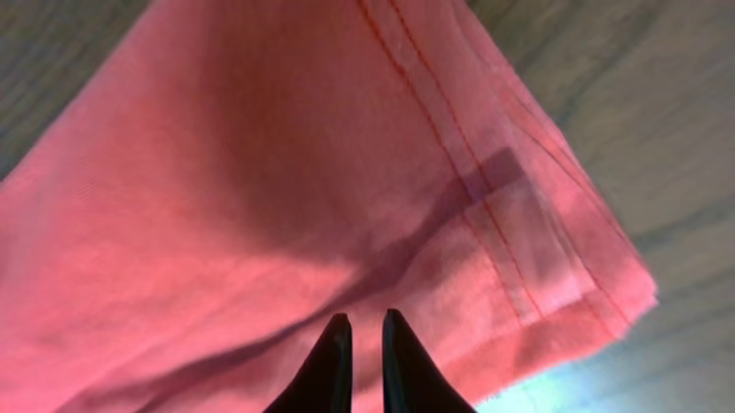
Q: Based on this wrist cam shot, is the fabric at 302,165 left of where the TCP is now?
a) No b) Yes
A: b
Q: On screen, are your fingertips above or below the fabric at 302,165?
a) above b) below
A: b
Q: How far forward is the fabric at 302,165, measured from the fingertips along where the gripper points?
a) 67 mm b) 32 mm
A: b
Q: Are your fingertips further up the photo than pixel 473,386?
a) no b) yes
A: b
